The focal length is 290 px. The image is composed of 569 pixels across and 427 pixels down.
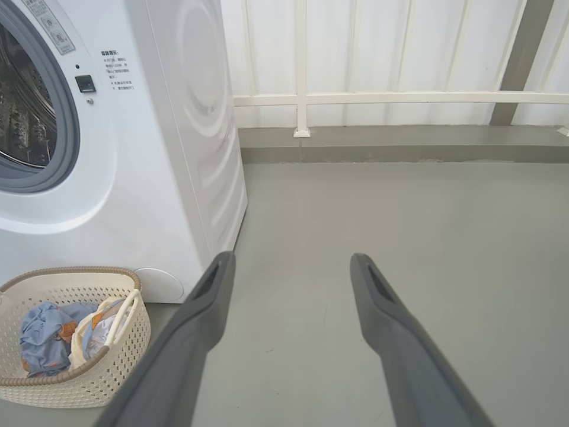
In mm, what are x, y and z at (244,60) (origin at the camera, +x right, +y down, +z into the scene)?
(-152, -584, 1119)

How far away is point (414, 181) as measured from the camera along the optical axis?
1.02 m

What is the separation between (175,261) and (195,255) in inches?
1.74

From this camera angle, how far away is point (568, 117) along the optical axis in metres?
1.12

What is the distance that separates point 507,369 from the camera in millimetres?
483

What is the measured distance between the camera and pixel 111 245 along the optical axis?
532 millimetres

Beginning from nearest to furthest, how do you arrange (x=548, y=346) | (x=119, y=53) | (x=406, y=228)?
(x=119, y=53)
(x=548, y=346)
(x=406, y=228)

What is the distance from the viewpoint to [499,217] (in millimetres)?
825

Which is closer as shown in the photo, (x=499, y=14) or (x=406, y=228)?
(x=406, y=228)

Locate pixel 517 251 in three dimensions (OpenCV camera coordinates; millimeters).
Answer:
(571, 93, 711)

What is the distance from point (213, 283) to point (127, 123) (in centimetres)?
39.2

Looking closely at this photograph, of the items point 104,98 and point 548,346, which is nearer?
point 104,98

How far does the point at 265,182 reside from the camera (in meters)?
1.09

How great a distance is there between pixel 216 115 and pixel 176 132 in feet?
0.63

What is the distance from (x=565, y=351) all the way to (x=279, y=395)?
50.7cm

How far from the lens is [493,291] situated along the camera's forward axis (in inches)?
24.40

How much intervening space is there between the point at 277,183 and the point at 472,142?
75.2 centimetres

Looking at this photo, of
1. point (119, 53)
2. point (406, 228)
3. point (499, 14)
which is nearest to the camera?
point (119, 53)

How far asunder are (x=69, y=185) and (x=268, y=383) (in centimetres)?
47.1

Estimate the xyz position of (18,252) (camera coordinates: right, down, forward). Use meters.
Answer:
(-0.521, 0.076, 0.559)

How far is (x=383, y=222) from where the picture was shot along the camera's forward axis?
842mm

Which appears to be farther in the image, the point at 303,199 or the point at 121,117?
the point at 303,199

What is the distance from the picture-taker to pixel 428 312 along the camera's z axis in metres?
0.59
